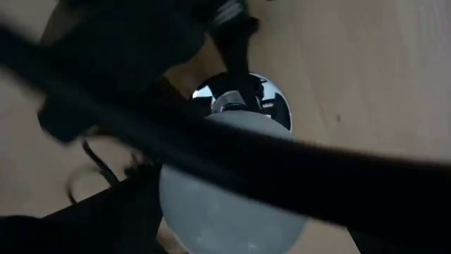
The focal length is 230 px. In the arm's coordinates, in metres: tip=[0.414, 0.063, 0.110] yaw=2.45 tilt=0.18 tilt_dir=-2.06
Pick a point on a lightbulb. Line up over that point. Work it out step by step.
Lightbulb: at (225, 204)
Spot straight below the gripper: (242, 126)
Offset right in the picture ≈ -0.010 m
Offset up in the picture ≈ -0.005 m
Picture right, in the arm's axes = (cos(yaw), sin(yaw)) = (cos(2.45), sin(2.45)) = (-0.770, 0.638)
Picture up, in the arm's axes = (-sin(yaw), cos(yaw)) = (-0.638, -0.770)
Move = offset right * picture right + offset up * picture up = -0.010 * (-0.770, 0.638) + (-0.005) * (-0.638, -0.770) = (0.011, -0.003) m
Goal = tip + move = (0.414, 0.063) + (0.011, -0.003) = (0.425, 0.060) m
Length of the move = sqrt(0.011^2 + (-0.003)^2) = 0.011 m
Lined up before moving (within 0.02 m)? 0.011 < 0.02, so yes
